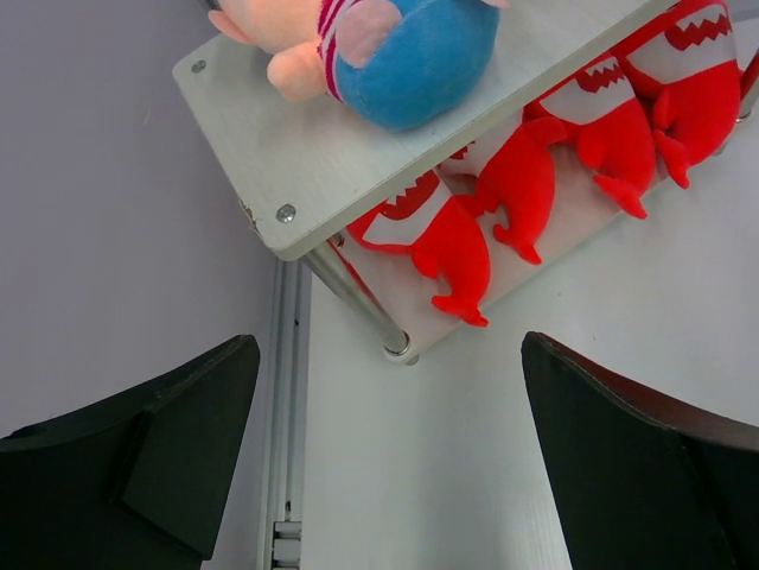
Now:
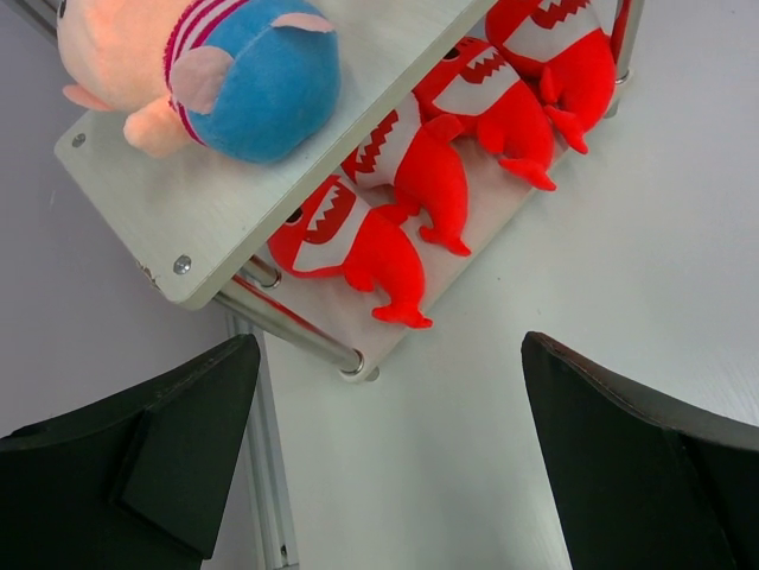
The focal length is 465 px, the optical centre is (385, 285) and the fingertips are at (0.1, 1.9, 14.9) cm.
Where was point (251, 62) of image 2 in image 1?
[419, 24]
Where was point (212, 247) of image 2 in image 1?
[319, 203]
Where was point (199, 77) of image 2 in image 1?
[365, 29]
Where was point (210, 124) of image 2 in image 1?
[358, 79]
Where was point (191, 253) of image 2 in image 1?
[297, 204]
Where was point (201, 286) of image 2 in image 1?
[301, 239]
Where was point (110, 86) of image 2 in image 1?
[260, 19]
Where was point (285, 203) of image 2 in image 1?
[402, 174]
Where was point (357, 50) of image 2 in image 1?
[506, 34]
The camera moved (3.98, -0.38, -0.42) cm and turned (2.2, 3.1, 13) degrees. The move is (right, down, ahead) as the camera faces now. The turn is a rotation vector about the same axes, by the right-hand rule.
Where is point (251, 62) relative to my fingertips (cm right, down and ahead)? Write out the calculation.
Same point in image 1: (419, 24)
Lens distortion: small
Without the rotation = (419, 24) rotated by (-2.2, -3.1, -13) degrees = (337, 49)
Shift in x = 337 − 251 = 86 px
Pixels from centre = 337 − 385 = -48 px
Depth = (focal length × move right − pixels from centre × move ahead) / shift = (465 × 3.98 − (-48) × (-0.42)) / 86 = (1850.7 − 20.16) / 86 = 1830.54 / 86 = 21.3 cm
Right of the camera = (x − centre x) × depth / focal length = (251 − 385) × 21.3 / 465 = -6.1 cm
Down from the camera = (y − centre y) × depth / focal length = (62 − 285) × 21.3 / 465 = -10.2 cm
From the fingertips = (right, down, depth) − fingertips = (-6.1, -10.2, 21.3) − (0.1, 1.9, 14.9) = (-6.2, -12.1, 6.4) cm
Between the fingers? no
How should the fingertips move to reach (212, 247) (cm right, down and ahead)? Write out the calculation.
Same point in image 1: (319, 203)
Lens distortion: small
Without the rotation = (319, 203) rotated by (-2.2, -3.1, -13) degrees = (279, 240)
Shift in x = 279 − 212 = 67 px
Pixels from centre = 279 − 385 = -106 px
Depth = (focal length × move right − pixels from centre × move ahead) / shift = (465 × 3.98 − (-106) × (-0.42)) / 67 = (1850.7 − 44.52) / 67 = 1806.18 / 67 = 27.0 cm
Right of the camera = (x − centre x) × depth / focal length = (212 − 385) × 27.0 / 465 = -10.0 cm
Down from the camera = (y − centre y) × depth / focal length = (247 − 285) × 27.0 / 465 = -2.2 cm
From the fingertips = (right, down, depth) − fingertips = (-10.0, -2.2, 27.0) − (0.1, 1.9, 14.9) = (-10.1, -4.1, 12.1) cm
Between the fingers? no
